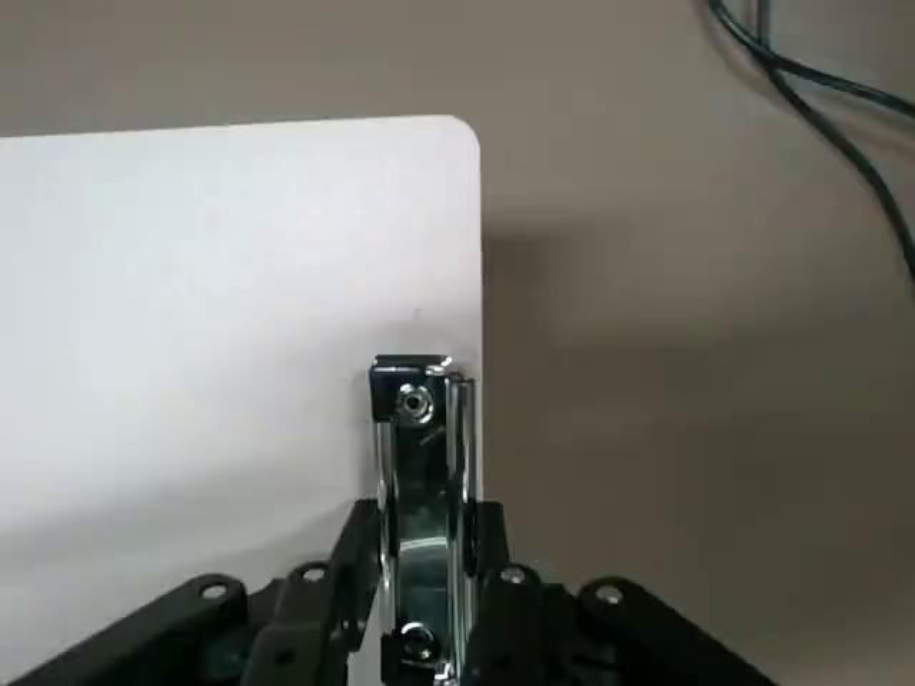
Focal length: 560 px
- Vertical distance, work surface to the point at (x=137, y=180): 0.00 m
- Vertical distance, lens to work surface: 0.15 m
